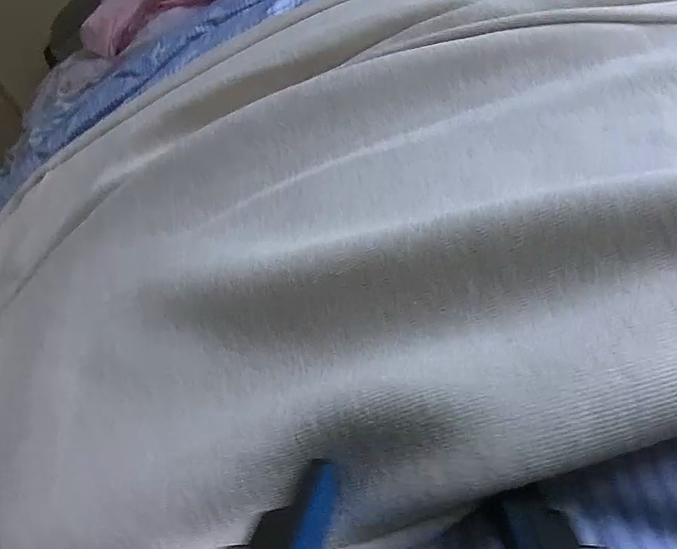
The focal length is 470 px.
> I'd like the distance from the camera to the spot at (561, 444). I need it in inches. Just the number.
3.5
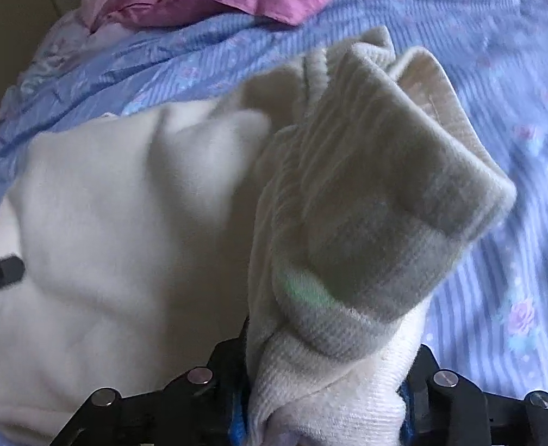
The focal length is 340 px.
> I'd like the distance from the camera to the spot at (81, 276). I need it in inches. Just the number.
6.7
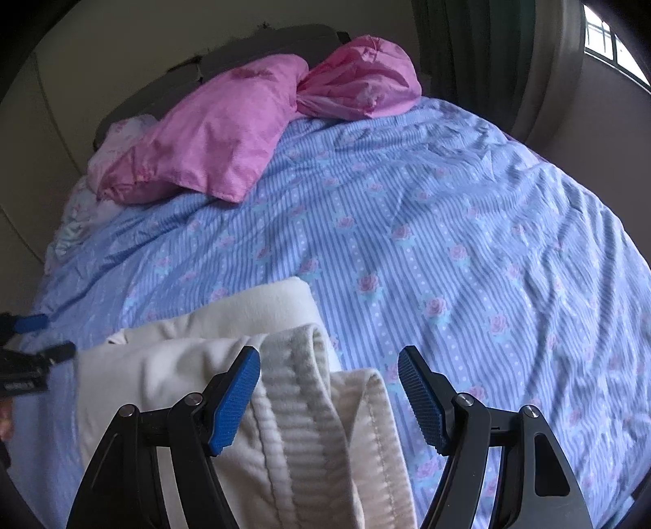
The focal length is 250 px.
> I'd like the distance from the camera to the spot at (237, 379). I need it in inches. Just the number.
3.5
